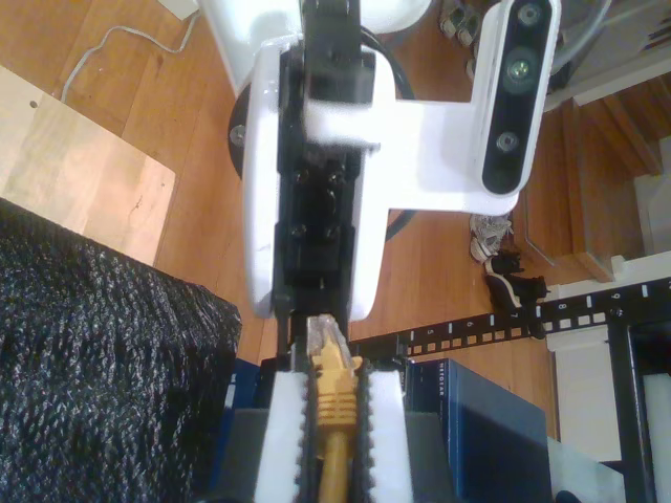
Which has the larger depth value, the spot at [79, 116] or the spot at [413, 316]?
spot at [413, 316]

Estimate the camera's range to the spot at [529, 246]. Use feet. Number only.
13.1

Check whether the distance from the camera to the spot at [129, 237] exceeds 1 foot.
yes

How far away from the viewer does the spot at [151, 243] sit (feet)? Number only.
2.6

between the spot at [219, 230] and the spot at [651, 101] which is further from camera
spot at [651, 101]

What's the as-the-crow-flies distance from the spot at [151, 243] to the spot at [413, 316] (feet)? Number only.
8.0

